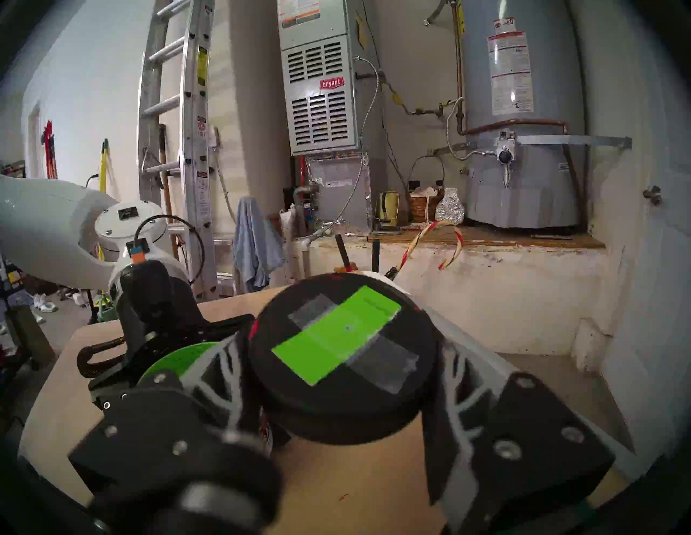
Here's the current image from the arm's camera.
In terms of depth, which comes first from the camera: pixel column 119, row 157 or pixel column 226, row 12?
pixel column 226, row 12

Depth reading at pixel column 267, row 201? (Unit: millimeters)
1568 millimeters

Where along the depth axis is pixel column 323, row 46, counting from the camera? (Unit: millimeters)
1092 millimeters

Can you measure pixel column 226, row 12 to pixel column 323, row 46? (Unit: millimeters)
611 millimeters

Give an estimate of the distance between pixel column 170, row 106 and pixel column 267, row 201. (Unit: millimeters)
702 millimeters

What depth does the camera see pixel column 170, row 106 at? (Unit: millimeters)
1109 millimeters

Depth reading at pixel column 195, row 66? (Unit: millimeters)
1041 millimeters

